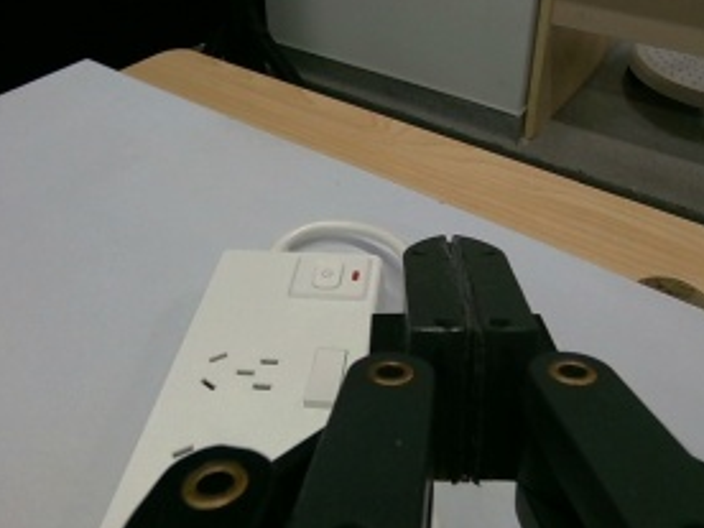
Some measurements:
What's the distance from my viewpoint to the spot at pixel (164, 271)?
=> Roughly 333 millimetres from the viewpoint.
The switch at (332, 279) is how far from the camera?
=> It's about 276 millimetres away.
How far apart, point to point, are the switch at (332, 279) and the spot at pixel (164, 271)?
=> That's roughly 114 millimetres.
What's the depth to the spot at pixel (223, 184)?
=> I'd say 389 millimetres.
Can you measure the spot at pixel (195, 320) to the spot at pixel (603, 75)?
=> The distance is about 1841 millimetres.
What's the 3D distance the spot at pixel (105, 493) to the spot at pixel (108, 77)?
=> I'd say 411 millimetres.
Compute the depth of the spot at pixel (105, 493) in camera coordinates.
=> Somewhere near 239 millimetres.
